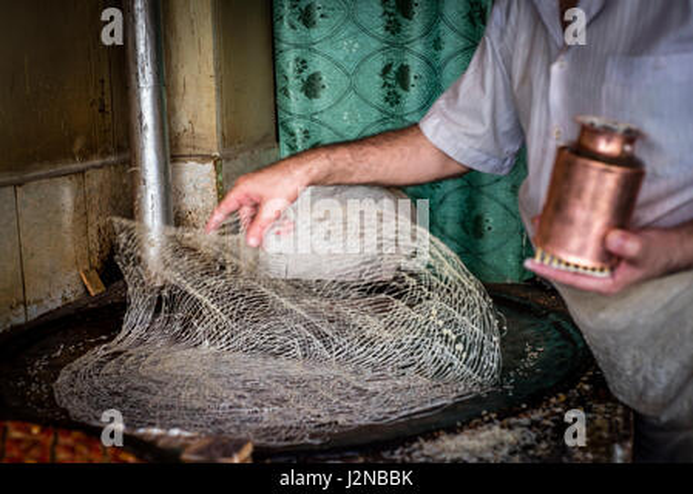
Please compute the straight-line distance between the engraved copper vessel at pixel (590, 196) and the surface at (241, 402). around 60.2 centimetres
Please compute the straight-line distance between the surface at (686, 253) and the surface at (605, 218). around 17.1 centimetres
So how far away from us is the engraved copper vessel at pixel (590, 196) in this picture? around 121.3 centimetres
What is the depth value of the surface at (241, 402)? around 153.0 centimetres
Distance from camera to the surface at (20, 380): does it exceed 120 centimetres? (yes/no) yes
